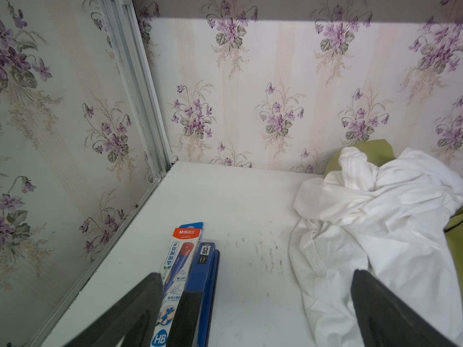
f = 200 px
[request] The white cloth at 375,213 sideways from the fingers: how far, in millimetres?
[reply] 168 to the right
[request] Checking: how far is the white cloth at 375,213 from my camera right now, in millimetres? Digits only.
[reply] 276
